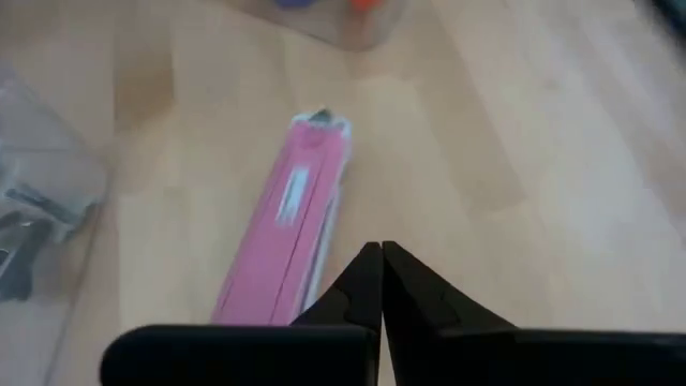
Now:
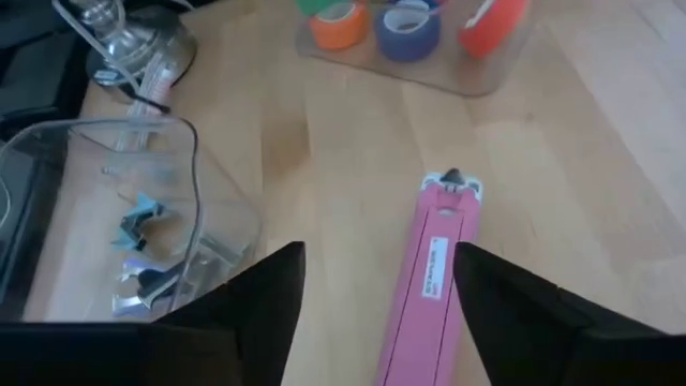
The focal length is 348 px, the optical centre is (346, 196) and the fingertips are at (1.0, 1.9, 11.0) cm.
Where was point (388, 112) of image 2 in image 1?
[265, 58]
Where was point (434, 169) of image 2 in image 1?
[306, 112]
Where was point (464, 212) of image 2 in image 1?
[328, 148]
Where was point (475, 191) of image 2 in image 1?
[341, 129]
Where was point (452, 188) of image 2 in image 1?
[320, 127]
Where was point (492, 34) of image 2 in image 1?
out of view
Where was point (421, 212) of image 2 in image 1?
[286, 149]
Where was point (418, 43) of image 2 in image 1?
out of view
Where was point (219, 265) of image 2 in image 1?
[50, 227]
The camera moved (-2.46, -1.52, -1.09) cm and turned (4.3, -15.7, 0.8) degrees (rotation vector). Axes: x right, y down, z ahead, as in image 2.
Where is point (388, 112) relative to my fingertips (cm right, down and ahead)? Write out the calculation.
In image 1: (265, 58)
Lens distortion: small
Without the rotation = (265, 58) rotated by (-4.3, 15.7, -0.8) degrees = (361, 91)
Disparity in x = 361 - 388 = -27 px
Pixels from centre = 361 - 346 = 15 px
Depth = (focal length * move right - pixels from centre * move ahead) / disparity = (348 * (-2.46) - 15 * (-1.09)) / (-27) = (-856.08 - (-16.35)) / (-27) = -839.73 / (-27) = 31.1 cm
Right of the camera = (x - centre x) * depth / focal length = (388 - 346) * 31.1 / 348 = 3.8 cm
Down from the camera = (y - centre y) * depth / focal length = (112 - 196) * 31.1 / 348 = -7.5 cm
Offset = (right, down, depth) - fingertips = (3.8, -7.5, 31.1) - (1.0, 1.9, 11.0) = (2.8, -9.4, 20.1) cm
Would closing now pinch that exact spot? no
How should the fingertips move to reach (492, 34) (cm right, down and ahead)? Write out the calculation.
In image 1: out of view, so can't triangulate
Depth by eye ≈ 27.2 cm
Right of the camera ≈ 11.6 cm
Down from the camera ≈ -12.8 cm
Offset = (right, down, depth) - fingertips = (11.6, -12.8, 27.2) - (1.0, 1.9, 11.0) = (10.6, -14.7, 16.2) cm
Would closing now pinch that exact spot? no
